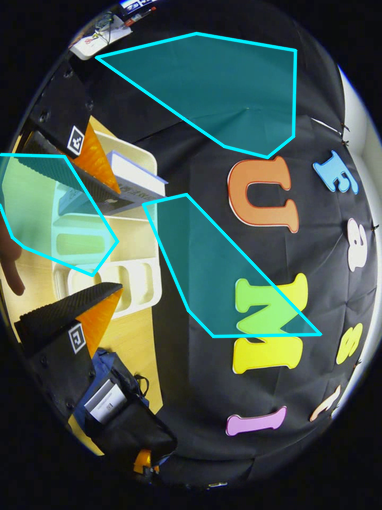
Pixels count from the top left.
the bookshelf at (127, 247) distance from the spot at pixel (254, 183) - 20.8in
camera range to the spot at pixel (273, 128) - 19.0in
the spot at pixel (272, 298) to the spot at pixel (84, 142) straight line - 23.7in
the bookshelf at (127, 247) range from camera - 14.9in
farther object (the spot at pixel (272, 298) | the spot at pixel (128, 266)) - the spot at pixel (272, 298)
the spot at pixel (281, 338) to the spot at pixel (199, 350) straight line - 12.9in
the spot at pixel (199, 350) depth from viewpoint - 21.1in
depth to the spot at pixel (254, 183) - 21.1in
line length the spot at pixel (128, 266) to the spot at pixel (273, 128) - 31.4in
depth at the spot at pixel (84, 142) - 2.6in
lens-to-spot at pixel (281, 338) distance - 17.4in
